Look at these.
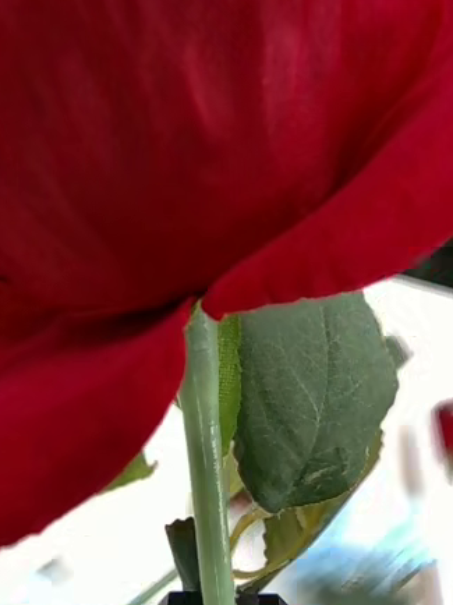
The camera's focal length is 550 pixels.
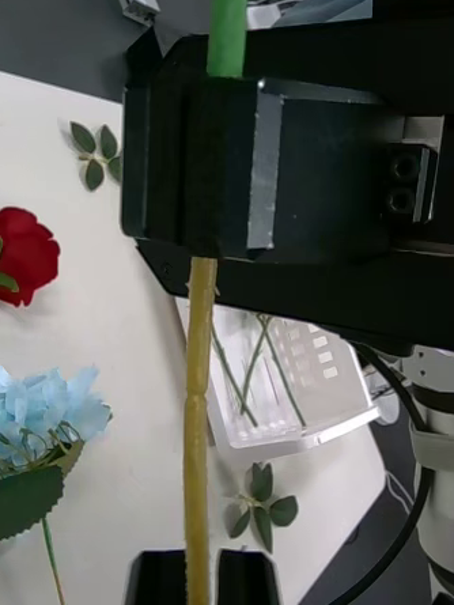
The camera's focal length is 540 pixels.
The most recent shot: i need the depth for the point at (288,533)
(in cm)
Estimated at 72.1 cm.
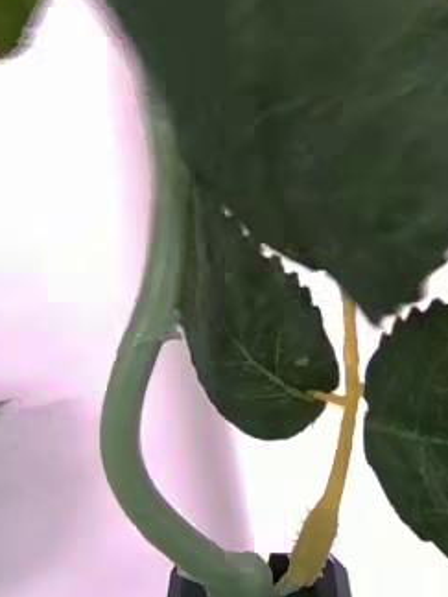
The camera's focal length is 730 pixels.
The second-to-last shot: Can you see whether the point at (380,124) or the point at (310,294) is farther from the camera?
My answer is the point at (310,294).
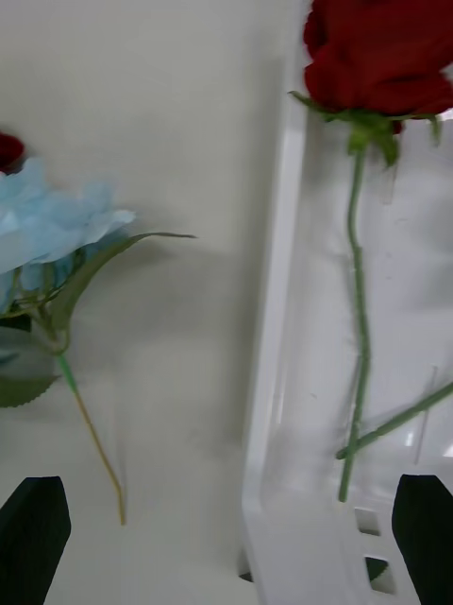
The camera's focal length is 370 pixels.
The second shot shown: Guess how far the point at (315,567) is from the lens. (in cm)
74.2 cm, roughly.
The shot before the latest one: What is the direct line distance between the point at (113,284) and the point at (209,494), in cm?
My estimate is 9.6 cm.
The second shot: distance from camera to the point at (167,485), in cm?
That's 58.0 cm.
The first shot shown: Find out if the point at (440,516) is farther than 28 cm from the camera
Yes.
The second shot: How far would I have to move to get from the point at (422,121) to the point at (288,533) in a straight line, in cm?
Best guess: 70.6 cm.
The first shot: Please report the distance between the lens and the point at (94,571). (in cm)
Depth: 38.4 cm.
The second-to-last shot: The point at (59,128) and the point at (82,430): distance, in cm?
It's about 12.4 cm.
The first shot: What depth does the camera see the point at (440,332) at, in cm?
It's 83.5 cm away.
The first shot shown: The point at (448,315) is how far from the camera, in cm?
That's 87.0 cm.
